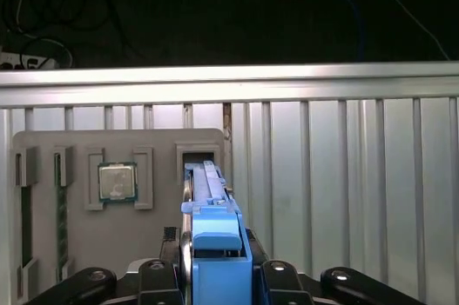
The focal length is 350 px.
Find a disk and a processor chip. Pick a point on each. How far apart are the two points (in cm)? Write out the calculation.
Disk: at (207, 183), depth ≈ 19.1 cm
Processor chip: at (115, 182), depth ≈ 32.6 cm
Offset across the image ≈ 8.7 cm
Depth offset = 32.6 − 19.1 = 13.5 cm
Straight-line distance = √(offset across the image² + depth offset²) = √(8.7² + 13.5²) = 16.1 cm
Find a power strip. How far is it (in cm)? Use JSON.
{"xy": [16, 58], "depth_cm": 114.7}
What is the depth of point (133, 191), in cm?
32.7
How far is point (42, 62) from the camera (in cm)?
115.3
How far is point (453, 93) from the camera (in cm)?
35.9
